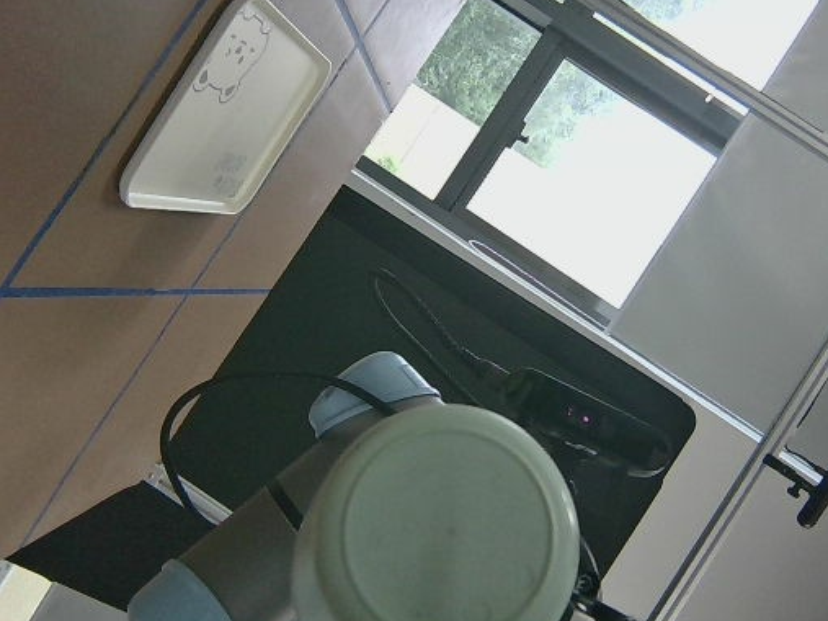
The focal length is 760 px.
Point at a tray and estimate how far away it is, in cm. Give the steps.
Position in the image: (252, 82)
Opposite edges: (171, 209), (290, 23)
Span in the image = sqrt((290 - 171)^2 + (209 - 23)^2) = 221 px
Real span ≈ 22.3 cm
Distance = focal length * real span / span in the image = 760 * 22.3 / 221 = 76.7 cm
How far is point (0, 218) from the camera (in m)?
0.54
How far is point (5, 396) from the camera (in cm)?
70.0
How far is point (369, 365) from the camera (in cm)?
58.4
